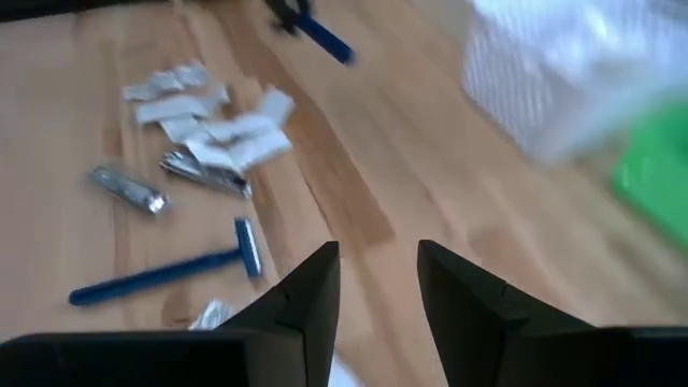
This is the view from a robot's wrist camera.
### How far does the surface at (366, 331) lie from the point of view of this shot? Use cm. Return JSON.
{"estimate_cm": 21}

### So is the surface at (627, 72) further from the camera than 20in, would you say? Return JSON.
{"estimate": false}

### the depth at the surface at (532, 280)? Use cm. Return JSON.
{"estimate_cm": 23}

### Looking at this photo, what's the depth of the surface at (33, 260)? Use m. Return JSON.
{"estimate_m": 0.23}

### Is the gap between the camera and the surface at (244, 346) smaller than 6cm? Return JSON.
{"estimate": true}

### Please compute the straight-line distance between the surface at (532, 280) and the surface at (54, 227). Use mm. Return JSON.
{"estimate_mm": 337}

